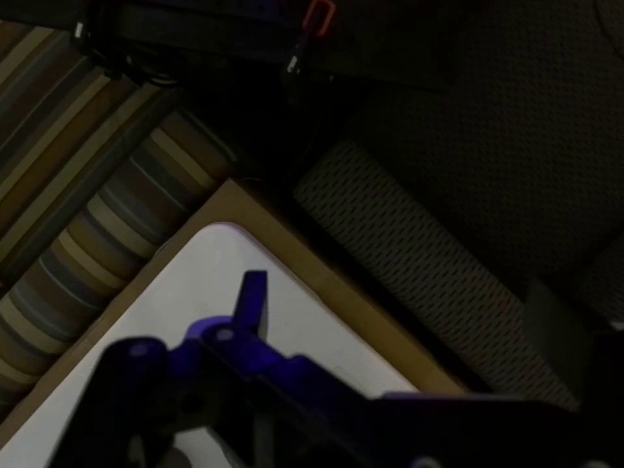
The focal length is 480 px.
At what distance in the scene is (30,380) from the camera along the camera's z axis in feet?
2.506

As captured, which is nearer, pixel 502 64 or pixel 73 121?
pixel 502 64

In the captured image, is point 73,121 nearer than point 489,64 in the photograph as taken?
No

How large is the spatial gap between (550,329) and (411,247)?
584 millimetres

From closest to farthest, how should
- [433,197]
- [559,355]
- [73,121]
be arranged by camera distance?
[559,355] < [433,197] < [73,121]

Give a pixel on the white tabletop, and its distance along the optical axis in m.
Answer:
[201, 273], 0.654 m

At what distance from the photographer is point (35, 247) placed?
0.926 meters

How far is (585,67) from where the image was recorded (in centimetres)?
70.6

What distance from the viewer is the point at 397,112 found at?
29.47 inches

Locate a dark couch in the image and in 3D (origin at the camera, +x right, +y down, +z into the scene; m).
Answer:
(403, 240), at (0.140, 0.009, 0.724)

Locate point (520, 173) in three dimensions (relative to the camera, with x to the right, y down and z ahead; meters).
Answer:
(0.327, -0.095, 0.745)

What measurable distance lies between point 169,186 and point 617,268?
710 mm

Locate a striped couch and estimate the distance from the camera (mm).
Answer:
[73,260], 720 mm

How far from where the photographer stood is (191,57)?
2.197 feet

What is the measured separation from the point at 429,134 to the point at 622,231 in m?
0.344

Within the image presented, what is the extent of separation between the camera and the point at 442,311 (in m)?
0.725

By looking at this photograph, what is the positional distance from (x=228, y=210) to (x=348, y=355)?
265mm

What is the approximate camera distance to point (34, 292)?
0.728 metres

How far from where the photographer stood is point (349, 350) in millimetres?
659

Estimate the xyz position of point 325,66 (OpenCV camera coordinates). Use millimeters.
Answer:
(17, -210, 599)
